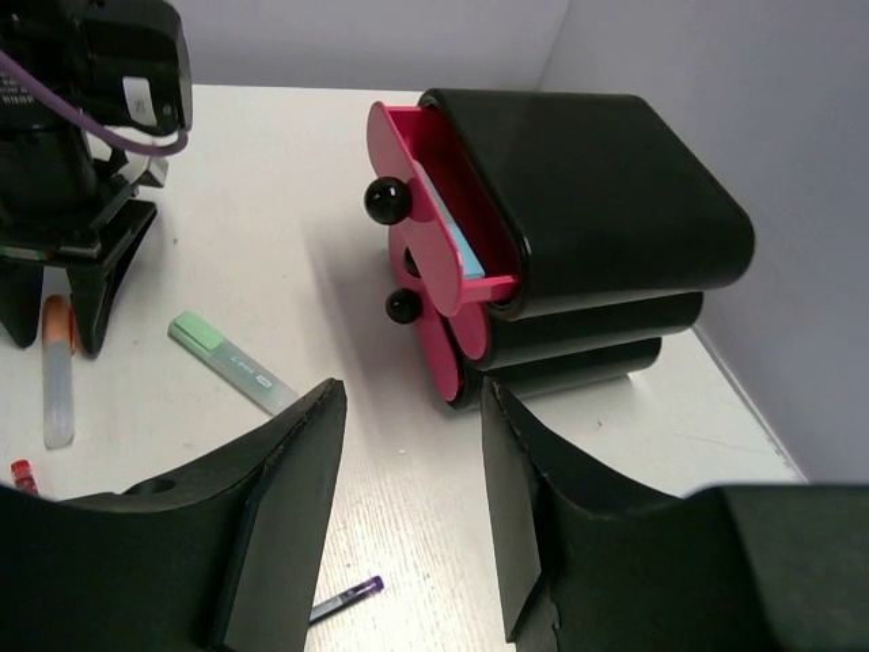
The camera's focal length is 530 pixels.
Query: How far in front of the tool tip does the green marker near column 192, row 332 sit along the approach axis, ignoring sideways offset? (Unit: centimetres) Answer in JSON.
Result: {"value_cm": 17.6}
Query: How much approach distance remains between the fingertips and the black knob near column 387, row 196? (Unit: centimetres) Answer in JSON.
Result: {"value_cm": 19.6}
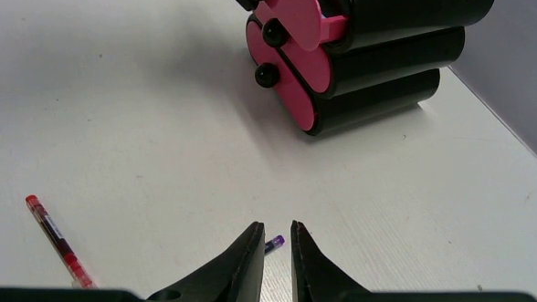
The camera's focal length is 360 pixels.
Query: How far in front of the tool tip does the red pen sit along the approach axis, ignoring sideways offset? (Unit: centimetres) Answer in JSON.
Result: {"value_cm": 5.7}
